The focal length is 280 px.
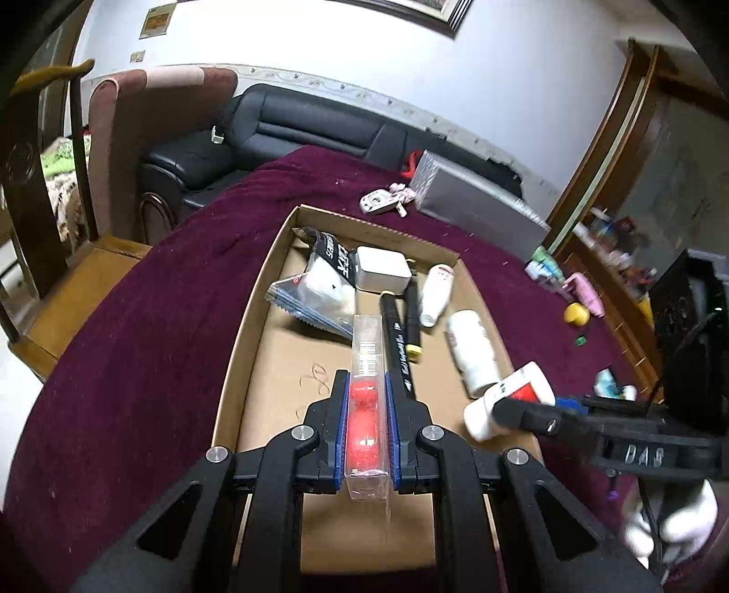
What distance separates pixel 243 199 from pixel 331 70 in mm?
1483

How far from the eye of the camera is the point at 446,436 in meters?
0.08

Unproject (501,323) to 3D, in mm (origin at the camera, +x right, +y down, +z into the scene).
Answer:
(171, 17, 321)

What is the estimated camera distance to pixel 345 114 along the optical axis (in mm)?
1166

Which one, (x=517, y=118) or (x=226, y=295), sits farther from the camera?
(x=517, y=118)

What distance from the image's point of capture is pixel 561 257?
4.281ft

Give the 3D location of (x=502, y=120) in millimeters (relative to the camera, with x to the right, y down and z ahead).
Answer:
(837, -1154, 1272)

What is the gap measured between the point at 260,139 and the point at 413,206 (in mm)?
1104

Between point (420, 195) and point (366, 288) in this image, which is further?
point (420, 195)

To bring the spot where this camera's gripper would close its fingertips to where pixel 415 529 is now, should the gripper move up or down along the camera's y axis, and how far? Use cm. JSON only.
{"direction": "down", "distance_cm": 9.1}

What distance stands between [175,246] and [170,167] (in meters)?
0.97

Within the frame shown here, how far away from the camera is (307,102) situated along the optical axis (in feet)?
3.68

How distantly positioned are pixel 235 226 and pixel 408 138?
133.2 centimetres

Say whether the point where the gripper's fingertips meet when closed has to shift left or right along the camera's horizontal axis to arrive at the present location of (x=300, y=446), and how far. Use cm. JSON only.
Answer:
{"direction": "left", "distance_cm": 1.8}

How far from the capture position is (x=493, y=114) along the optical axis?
1256mm

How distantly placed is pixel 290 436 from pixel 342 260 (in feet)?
0.55

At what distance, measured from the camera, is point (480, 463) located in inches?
2.70

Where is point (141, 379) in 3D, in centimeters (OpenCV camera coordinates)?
(-13.0, 4.1, 12.0)

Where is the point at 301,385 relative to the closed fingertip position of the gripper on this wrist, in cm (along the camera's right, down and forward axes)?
(-4.0, 1.3, 3.7)

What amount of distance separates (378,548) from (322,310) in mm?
152

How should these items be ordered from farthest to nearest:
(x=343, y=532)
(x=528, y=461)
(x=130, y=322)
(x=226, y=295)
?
(x=226, y=295) → (x=130, y=322) → (x=343, y=532) → (x=528, y=461)

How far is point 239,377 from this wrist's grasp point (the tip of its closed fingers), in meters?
0.07

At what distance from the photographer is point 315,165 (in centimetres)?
46.5

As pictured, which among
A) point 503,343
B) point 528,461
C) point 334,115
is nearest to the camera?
point 528,461

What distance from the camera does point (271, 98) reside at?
108.2cm

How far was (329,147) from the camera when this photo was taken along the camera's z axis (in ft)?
4.02

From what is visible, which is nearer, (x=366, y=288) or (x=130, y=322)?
(x=130, y=322)
